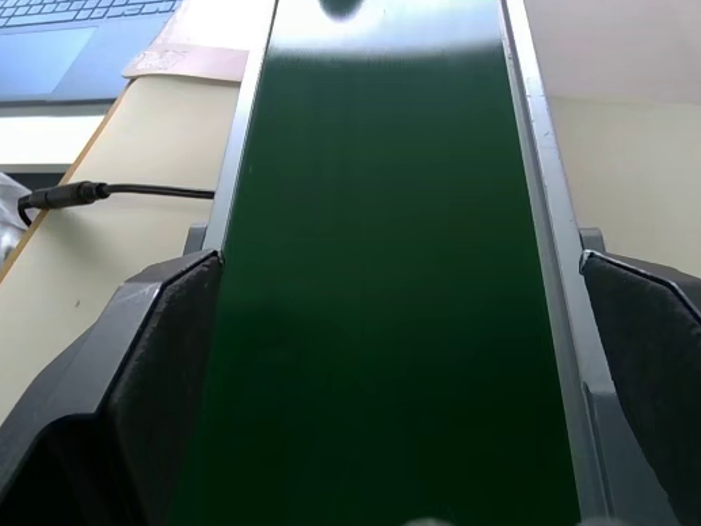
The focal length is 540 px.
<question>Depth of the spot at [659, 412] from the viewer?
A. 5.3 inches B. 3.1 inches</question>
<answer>B. 3.1 inches</answer>
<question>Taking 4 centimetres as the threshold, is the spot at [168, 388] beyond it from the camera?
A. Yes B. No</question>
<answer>A. Yes</answer>
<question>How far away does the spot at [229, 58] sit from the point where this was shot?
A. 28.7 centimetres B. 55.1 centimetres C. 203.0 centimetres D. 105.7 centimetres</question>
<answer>A. 28.7 centimetres</answer>
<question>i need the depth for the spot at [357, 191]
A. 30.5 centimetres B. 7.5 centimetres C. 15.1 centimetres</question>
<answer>C. 15.1 centimetres</answer>
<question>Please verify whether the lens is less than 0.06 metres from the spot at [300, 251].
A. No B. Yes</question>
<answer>A. No</answer>
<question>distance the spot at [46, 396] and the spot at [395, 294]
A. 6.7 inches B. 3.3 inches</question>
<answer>B. 3.3 inches</answer>
